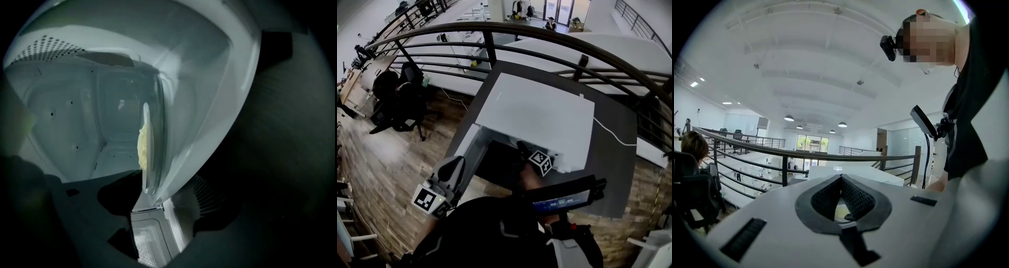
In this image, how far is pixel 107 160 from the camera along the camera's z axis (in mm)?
240

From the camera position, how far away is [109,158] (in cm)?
24.6
